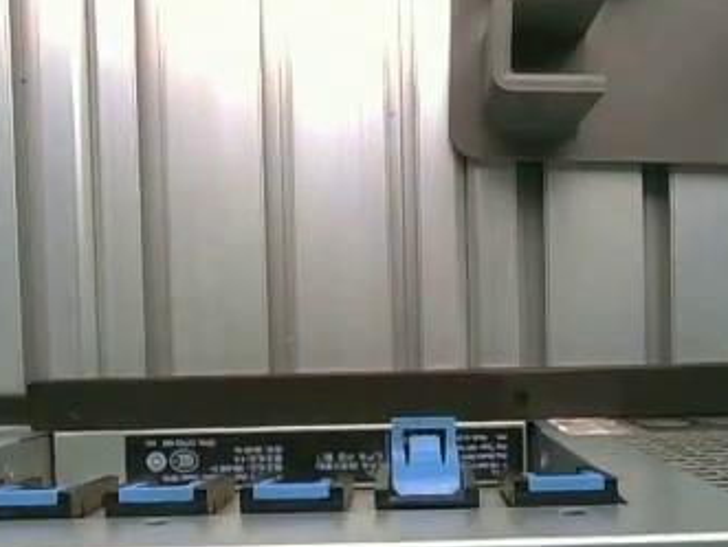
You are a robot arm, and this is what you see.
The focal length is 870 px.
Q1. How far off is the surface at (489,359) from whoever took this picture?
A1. It's roughly 269mm from the lens.

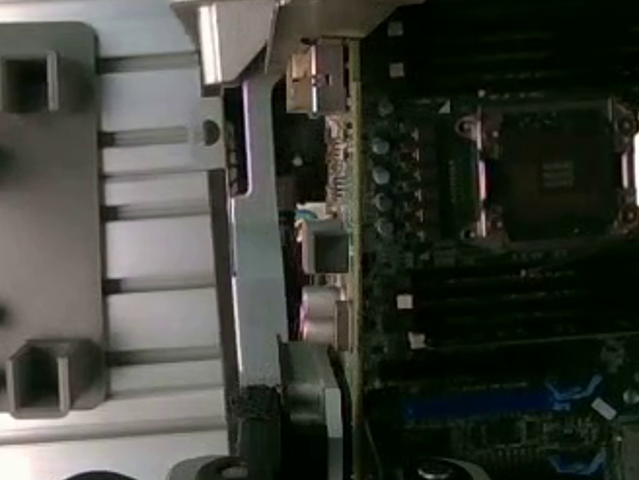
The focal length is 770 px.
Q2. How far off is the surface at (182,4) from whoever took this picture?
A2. It's roughly 247mm from the lens.

